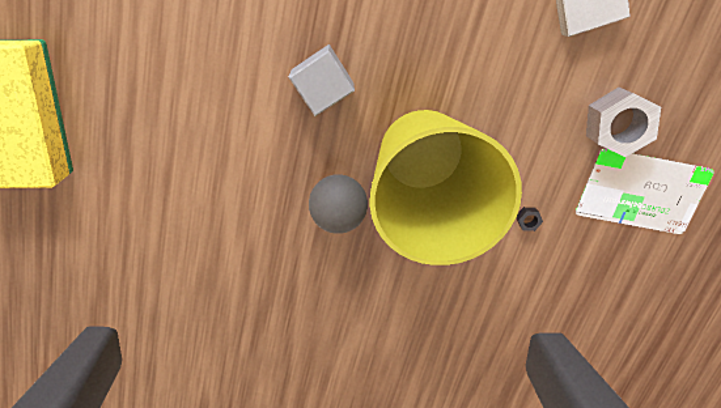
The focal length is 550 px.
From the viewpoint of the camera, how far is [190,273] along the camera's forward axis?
0.437m

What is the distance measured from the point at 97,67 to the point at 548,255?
36.7cm

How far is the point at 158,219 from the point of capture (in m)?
0.416

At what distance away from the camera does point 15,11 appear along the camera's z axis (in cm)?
35.0

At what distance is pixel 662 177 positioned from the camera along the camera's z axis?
41.9 cm

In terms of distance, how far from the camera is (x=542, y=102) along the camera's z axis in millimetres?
393

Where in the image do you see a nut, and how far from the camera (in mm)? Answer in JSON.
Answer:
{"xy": [531, 224], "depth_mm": 427}

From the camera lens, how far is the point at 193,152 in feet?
1.299

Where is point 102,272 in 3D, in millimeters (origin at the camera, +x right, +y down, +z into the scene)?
(-213, 56, 433)

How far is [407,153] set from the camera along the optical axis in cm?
40.0

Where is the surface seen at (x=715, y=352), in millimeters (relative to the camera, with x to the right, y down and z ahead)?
(297, 125, 488)

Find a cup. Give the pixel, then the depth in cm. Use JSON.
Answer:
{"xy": [442, 190], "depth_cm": 40.1}

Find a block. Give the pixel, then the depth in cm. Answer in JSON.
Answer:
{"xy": [322, 80], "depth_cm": 34.9}

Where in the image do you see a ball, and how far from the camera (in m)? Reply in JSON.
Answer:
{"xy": [338, 204], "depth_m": 0.373}

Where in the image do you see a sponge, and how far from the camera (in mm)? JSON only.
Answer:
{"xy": [3, 113], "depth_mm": 345}

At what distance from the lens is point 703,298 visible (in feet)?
1.526
